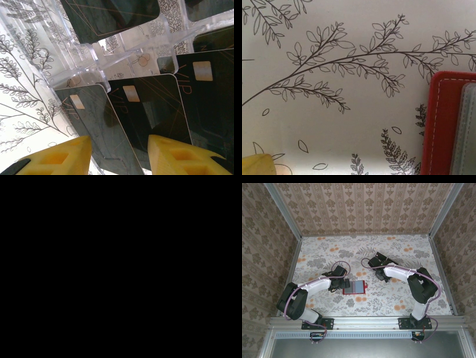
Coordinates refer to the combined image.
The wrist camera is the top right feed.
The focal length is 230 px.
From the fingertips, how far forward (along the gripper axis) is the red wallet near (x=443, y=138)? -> 0.011 meters
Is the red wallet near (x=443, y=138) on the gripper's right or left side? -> right
